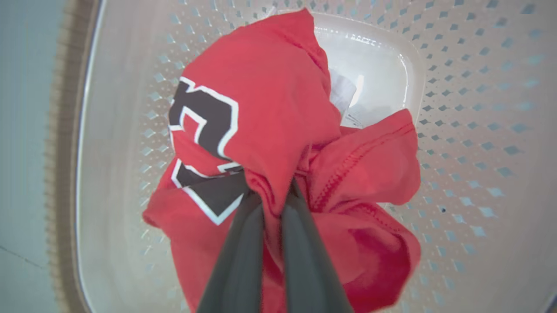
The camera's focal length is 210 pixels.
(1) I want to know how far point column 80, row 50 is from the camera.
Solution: 104 mm.
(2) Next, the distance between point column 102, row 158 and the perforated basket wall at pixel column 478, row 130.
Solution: 228 mm.
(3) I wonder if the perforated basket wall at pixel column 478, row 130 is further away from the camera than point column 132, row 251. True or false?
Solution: False.
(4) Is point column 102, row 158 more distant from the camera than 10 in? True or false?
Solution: False.
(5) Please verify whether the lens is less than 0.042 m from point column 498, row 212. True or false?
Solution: False.
